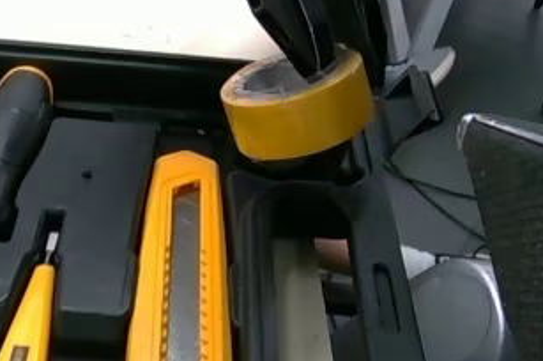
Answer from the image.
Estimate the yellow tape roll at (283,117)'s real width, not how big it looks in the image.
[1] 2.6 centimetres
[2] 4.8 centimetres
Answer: 2
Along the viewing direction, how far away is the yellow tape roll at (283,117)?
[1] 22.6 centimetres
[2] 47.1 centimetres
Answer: 1
